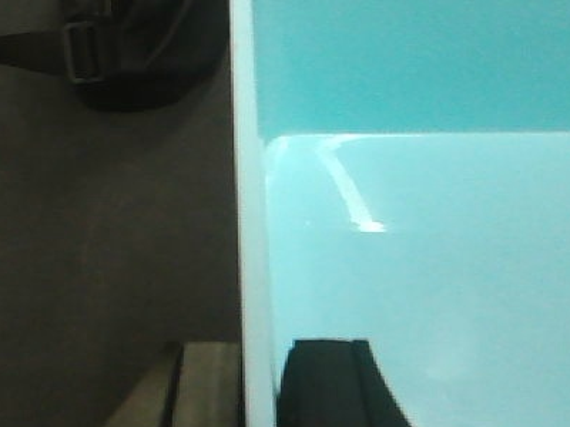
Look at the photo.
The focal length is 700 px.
The z-distance from the camera to pixel (191, 407) is 8.7 cm.
Comparing pixel (289, 71) and pixel (110, 306), the more distant object is pixel (110, 306).
The z-distance from the camera to pixel (445, 32) is 19.8 cm.
The depth at pixel (505, 144) is 22.4 cm.
